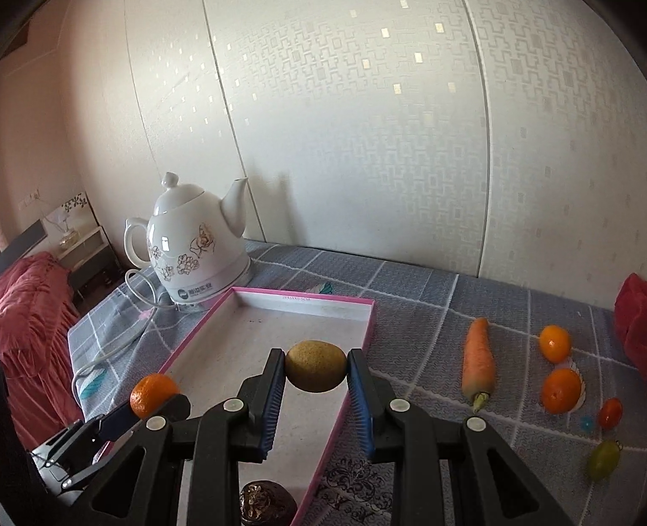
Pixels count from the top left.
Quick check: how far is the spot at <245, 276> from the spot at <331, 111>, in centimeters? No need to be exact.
27cm
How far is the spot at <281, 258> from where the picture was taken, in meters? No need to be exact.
0.42m
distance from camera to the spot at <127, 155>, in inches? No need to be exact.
27in
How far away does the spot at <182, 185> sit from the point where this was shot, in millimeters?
325mm
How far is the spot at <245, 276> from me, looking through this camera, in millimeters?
387mm
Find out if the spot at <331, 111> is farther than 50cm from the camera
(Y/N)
N
